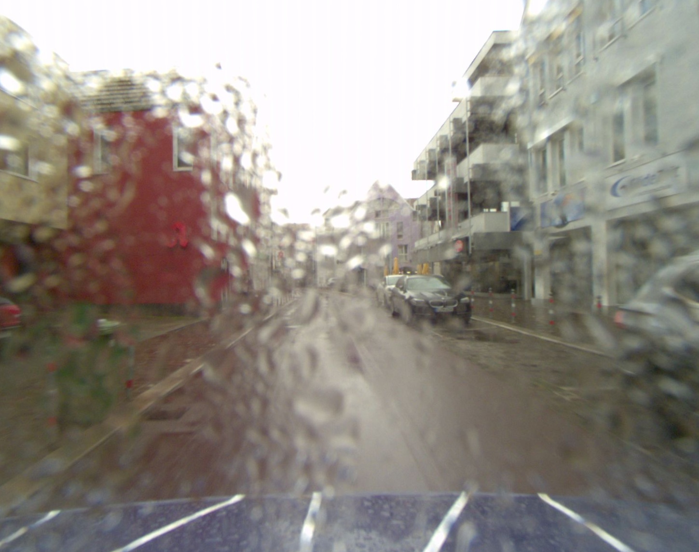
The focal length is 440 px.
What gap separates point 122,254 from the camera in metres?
17.1

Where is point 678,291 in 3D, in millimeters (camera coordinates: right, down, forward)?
(2669, 126, 3805)

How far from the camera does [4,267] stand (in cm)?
1683

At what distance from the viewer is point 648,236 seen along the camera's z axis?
16.0 meters

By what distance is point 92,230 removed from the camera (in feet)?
56.2

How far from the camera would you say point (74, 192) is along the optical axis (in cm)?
1715

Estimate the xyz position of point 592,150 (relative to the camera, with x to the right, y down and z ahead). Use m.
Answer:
(7.55, -3.93, 14.33)

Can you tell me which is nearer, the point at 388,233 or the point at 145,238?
the point at 145,238

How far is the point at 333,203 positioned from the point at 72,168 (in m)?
61.3

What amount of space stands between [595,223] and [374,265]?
4289 cm

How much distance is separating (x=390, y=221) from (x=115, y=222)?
42.2 metres

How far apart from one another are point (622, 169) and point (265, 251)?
20.8 meters

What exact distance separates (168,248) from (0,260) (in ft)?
22.9

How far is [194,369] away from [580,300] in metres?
20.8

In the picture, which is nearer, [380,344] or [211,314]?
[380,344]

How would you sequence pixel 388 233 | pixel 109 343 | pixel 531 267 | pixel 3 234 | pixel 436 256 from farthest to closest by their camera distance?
1. pixel 388 233
2. pixel 436 256
3. pixel 531 267
4. pixel 3 234
5. pixel 109 343

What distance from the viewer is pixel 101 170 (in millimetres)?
17500

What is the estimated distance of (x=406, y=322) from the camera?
44.0 feet

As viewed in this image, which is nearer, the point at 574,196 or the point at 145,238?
the point at 574,196

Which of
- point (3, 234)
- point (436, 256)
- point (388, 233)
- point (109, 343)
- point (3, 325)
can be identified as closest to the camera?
point (109, 343)

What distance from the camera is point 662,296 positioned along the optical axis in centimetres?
398

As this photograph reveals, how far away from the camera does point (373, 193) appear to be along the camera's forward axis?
57.0m

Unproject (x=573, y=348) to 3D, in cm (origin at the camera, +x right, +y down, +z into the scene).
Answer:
(429, 141, 885)
